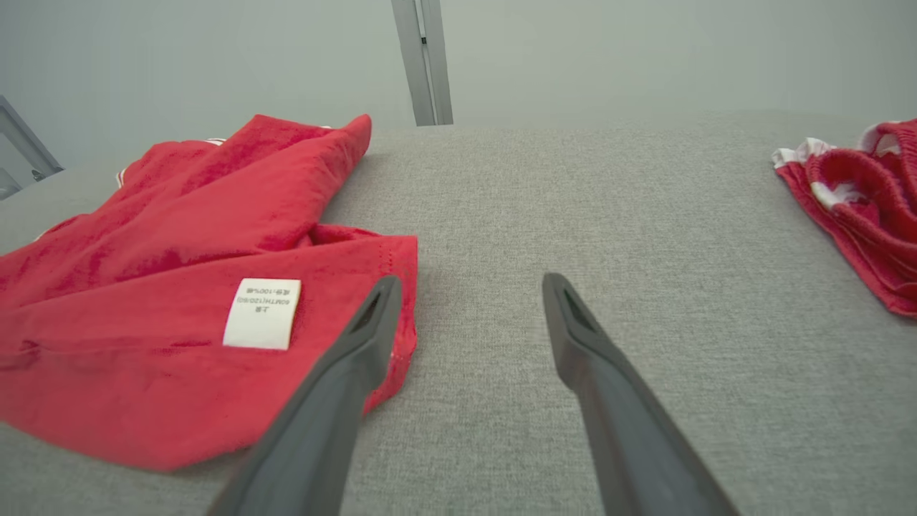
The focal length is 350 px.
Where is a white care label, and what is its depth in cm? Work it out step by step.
Location: (259, 325)
Opposite edges: (254, 346), (269, 279)
Apparent span = √((269 − 254)² + (346 − 279)²) = 69 px
True span ≈ 3.1 cm
Depth = focal length × true span ÷ apparent span = 350 × 3.1 ÷ 69 = 15.7 cm
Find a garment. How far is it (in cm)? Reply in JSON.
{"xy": [129, 388], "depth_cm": 14.5}
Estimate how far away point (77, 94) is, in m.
0.734
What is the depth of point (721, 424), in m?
0.137
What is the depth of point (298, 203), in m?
0.210
